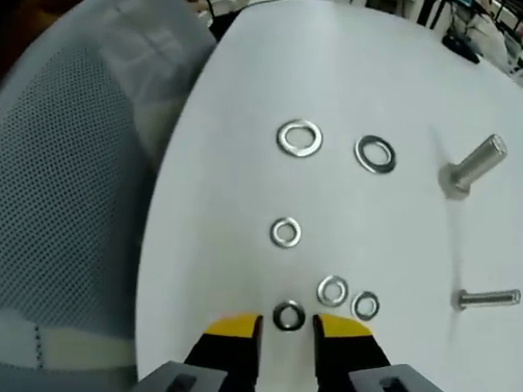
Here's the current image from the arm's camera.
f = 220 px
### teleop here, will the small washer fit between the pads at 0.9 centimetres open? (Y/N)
N.

